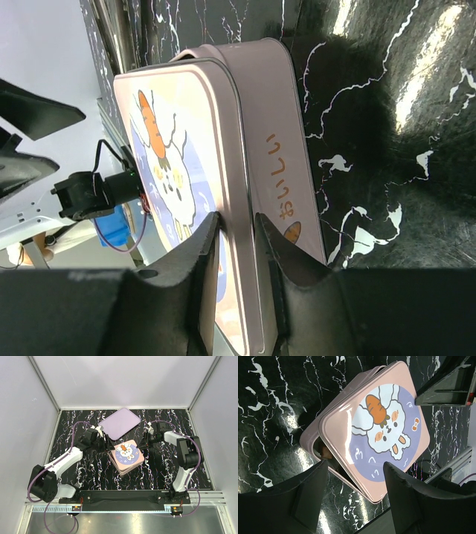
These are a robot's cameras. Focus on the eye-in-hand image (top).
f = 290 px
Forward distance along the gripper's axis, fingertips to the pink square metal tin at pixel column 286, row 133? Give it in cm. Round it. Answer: Looks like 4 centimeters.
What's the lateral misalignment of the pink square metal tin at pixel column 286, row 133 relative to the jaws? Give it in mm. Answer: Best guess: 27 millimeters right.
